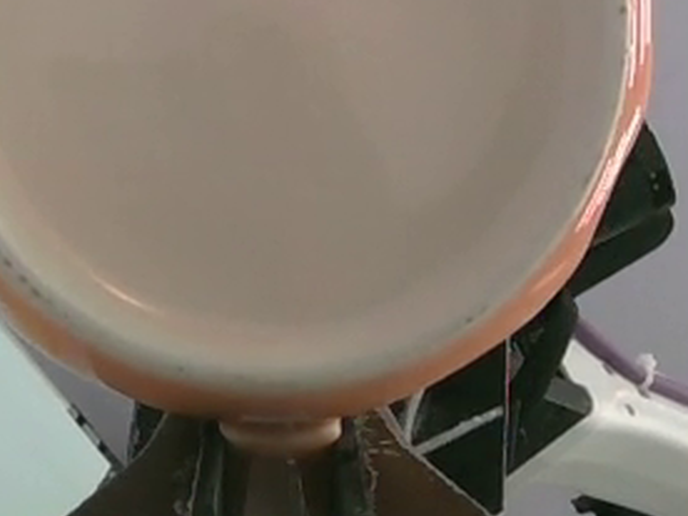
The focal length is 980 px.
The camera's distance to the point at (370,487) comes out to ten centimetres.
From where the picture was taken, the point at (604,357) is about forty-two centimetres away.
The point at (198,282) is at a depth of ten centimetres.
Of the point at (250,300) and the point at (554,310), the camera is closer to the point at (250,300).
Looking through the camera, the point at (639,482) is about forty-three centimetres away.
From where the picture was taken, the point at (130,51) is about ten centimetres away.
